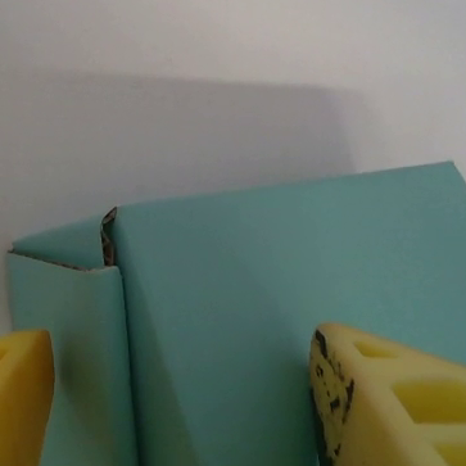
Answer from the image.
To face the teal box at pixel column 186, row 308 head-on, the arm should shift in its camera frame up.
